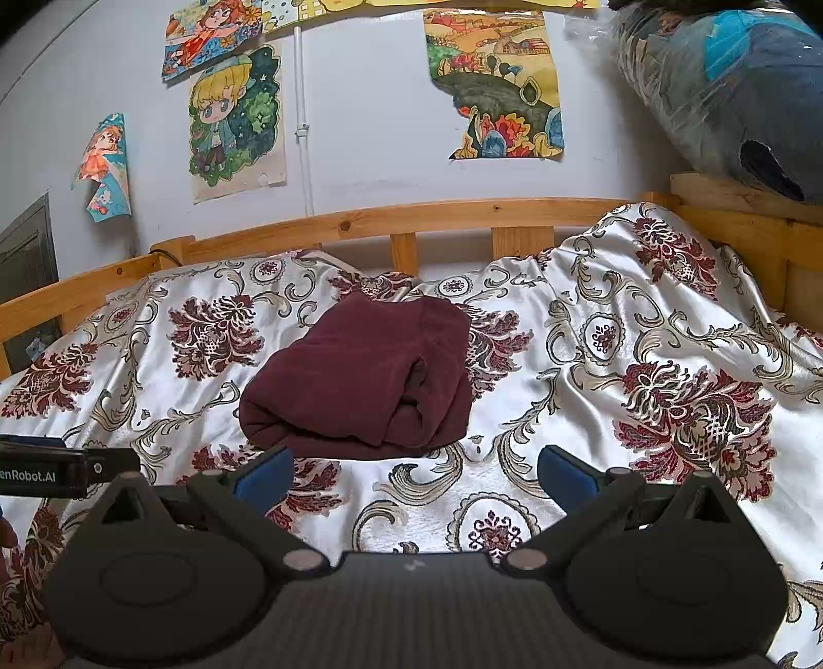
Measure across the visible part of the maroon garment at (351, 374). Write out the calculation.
Physical size ≈ 20.5 cm
Edge pixels: (260, 371), (468, 380)
Size in pixels = √((468 − 260)² + (380 − 371)²) = 208 px
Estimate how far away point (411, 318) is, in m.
0.486
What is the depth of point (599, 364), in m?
0.398
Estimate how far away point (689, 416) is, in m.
0.263
